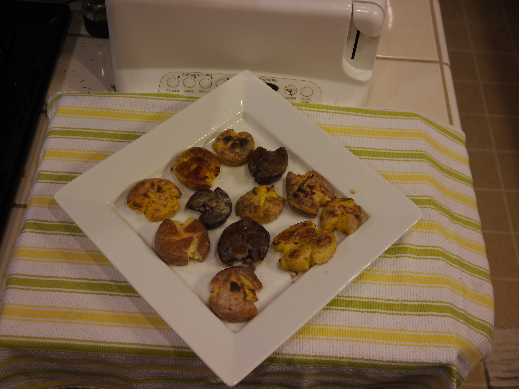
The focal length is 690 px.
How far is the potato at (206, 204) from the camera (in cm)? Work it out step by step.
Edge pixels: (195, 192), (224, 222)
Real size ≈ 5.0 cm
Apparent size = √((224 - 195)² + (222 - 192)²) = 42 px
Depth = focal length · real size / apparent size = 690 · 5.0 / 42 = 82.1 cm
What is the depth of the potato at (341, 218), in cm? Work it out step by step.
Edge pixels: (320, 216), (363, 216)
Real size ≈ 5.1 cm
Apparent size = 363 - 320 = 43 px
Depth = focal length · real size / apparent size = 690 · 5.1 / 43 = 81.8 cm
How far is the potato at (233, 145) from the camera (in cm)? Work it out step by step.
Edge pixels: (212, 146), (254, 146)
Real size ≈ 5.3 cm
Apparent size = 254 - 212 = 42 px
Depth = focal length · real size / apparent size = 690 · 5.3 / 42 = 87.1 cm
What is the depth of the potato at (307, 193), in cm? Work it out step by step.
Edge pixels: (286, 194), (334, 194)
Real size ≈ 5.8 cm
Apparent size = 334 - 286 = 48 px
Depth = focal length · real size / apparent size = 690 · 5.8 / 48 = 83.4 cm
